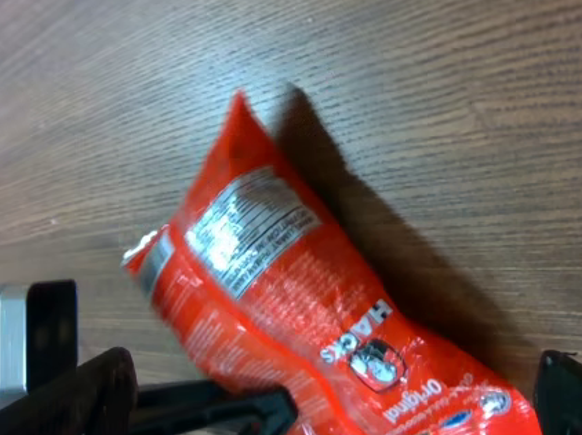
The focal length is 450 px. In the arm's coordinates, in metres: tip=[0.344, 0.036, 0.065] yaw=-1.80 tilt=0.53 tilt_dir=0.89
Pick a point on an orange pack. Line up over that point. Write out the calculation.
Orange pack: pixel (273, 303)
Going straight down, the gripper lands at: (435, 266)
Offset right in the image ≈ -0.046 m
Offset up in the image ≈ -0.010 m
Image right, in the arm's axes = (cos(yaw), sin(yaw)) = (cos(-1.80), sin(-1.80)) = (-0.227, -0.974)
Image up, in the arm's axes = (-sin(yaw), cos(yaw)) = (0.974, -0.227)
Move = offset right · image right + offset up · image up = -0.046 · (-0.227, -0.974) + (-0.010) · (0.974, -0.227) = (0.001, 0.047) m
New position = tip + move = (0.344, 0.036) + (0.001, 0.047) = (0.345, 0.083) m
Length of the move = √(0.001² + 0.047²) = 0.047 m
Lined up already (within 0.02 m)? 0.047 ≥ 0.02, so no
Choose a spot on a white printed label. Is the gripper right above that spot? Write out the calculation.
White printed label: pixel (258, 219)
Going straight down, the gripper lands at: (435, 266)
Offset right in the image ≈ -0.054 m
Offset up in the image ≈ 0.018 m
Image right, in the arm's axes = (cos(yaw), sin(yaw)) = (cos(-1.80), sin(-1.80)) = (-0.227, -0.974)
Image up, in the arm's axes = (-sin(yaw), cos(yaw)) = (0.974, -0.227)
Move = offset right · image right + offset up · image up = -0.054 · (-0.227, -0.974) + 0.018 · (0.974, -0.227) = (0.030, 0.049) m
New position = tip + move = (0.344, 0.036) + (0.030, 0.049) = (0.374, 0.085) m
Length of the move = √(0.030² + 0.049²) = 0.057 m
Lined up (within 0.02 m)? 0.057 ≥ 0.02, so no
